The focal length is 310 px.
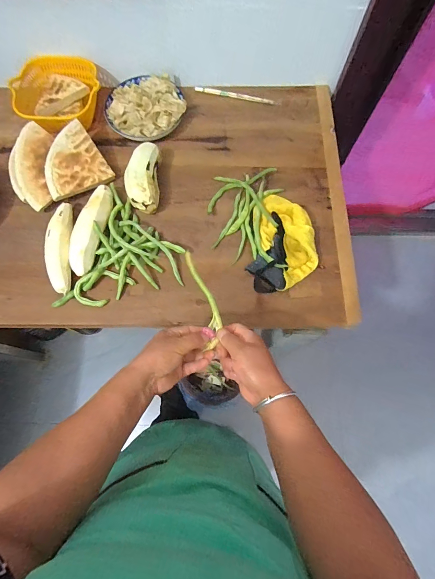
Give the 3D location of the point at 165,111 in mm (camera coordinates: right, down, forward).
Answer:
(-115, -388, 684)

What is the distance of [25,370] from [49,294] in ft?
2.32

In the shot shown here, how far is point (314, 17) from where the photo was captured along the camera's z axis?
66.5cm

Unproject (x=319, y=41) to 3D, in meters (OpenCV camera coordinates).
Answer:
(0.221, -0.538, 0.692)

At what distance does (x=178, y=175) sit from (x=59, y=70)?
1.208 ft

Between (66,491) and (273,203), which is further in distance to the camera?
(273,203)

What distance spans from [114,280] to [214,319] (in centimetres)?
25.3

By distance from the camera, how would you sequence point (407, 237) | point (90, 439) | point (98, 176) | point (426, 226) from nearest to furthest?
point (90, 439), point (98, 176), point (407, 237), point (426, 226)

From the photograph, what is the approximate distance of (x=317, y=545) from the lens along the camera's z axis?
0.28 metres

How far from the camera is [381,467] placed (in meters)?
1.19

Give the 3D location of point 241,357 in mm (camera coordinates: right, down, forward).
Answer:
(30, 86, 393)

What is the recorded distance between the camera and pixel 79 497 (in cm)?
29.4

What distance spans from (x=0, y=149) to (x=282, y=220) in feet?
2.17

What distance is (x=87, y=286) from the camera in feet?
1.90

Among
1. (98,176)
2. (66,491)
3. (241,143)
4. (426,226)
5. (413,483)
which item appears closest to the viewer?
(66,491)

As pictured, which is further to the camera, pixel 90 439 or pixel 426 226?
pixel 426 226

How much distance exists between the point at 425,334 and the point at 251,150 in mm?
1071

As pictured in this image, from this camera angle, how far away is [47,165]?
1.997ft

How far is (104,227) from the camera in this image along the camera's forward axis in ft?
1.97

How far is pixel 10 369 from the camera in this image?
3.450 feet

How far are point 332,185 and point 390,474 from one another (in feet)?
3.69

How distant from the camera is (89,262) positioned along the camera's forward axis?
0.58 metres

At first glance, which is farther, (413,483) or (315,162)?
(413,483)
